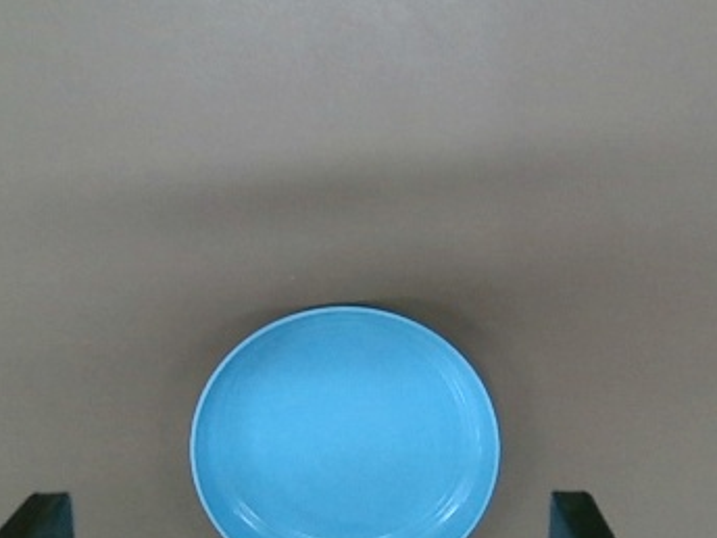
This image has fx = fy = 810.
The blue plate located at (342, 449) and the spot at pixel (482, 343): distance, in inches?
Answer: 4.6 inches
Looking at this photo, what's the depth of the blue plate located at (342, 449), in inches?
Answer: 21.5 inches
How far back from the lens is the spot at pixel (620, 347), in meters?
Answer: 0.535 meters
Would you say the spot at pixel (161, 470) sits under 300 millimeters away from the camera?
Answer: no
